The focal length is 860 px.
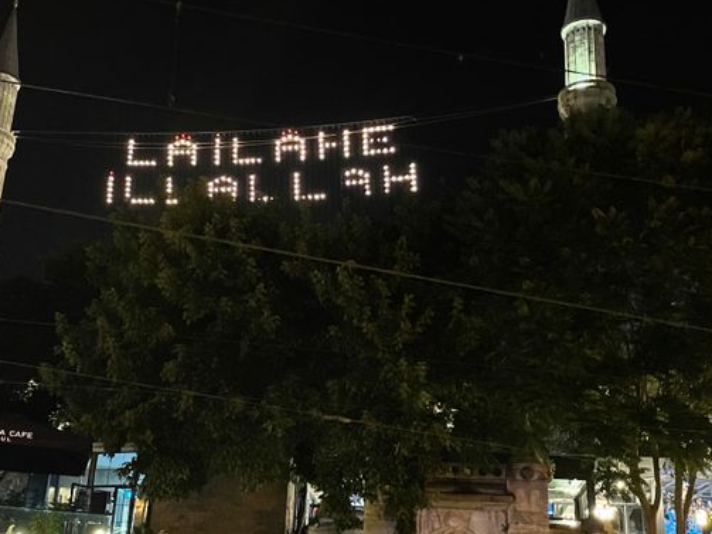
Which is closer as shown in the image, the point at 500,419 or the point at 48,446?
the point at 48,446

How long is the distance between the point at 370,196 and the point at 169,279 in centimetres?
496

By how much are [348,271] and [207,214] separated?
3893 mm

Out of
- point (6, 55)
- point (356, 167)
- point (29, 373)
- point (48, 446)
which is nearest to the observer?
point (48, 446)

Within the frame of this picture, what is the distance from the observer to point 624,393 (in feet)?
63.2

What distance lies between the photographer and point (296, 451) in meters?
21.8

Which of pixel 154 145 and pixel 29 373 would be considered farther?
pixel 29 373

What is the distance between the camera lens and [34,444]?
637 inches

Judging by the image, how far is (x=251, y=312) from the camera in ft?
62.1

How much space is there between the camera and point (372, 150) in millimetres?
18905

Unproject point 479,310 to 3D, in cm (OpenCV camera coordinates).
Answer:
(269, 98, 1930)

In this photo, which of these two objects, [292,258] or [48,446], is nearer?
[48,446]

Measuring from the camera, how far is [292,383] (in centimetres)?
1885

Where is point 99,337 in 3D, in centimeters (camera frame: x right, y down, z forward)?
(-607, 167, 1992)

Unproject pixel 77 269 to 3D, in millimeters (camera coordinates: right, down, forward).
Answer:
(-10972, 100, 33114)

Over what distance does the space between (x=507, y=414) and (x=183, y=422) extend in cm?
732

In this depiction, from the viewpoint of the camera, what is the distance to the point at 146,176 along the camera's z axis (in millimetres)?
18898

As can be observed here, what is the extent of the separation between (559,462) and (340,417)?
36.0 feet

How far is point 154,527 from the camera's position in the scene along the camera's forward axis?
2926 cm

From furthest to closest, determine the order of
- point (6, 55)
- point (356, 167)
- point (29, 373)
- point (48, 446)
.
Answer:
1. point (6, 55)
2. point (29, 373)
3. point (356, 167)
4. point (48, 446)

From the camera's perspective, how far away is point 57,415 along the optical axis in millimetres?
22738

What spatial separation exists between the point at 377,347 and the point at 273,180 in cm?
450

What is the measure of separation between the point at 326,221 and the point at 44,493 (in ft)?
57.2
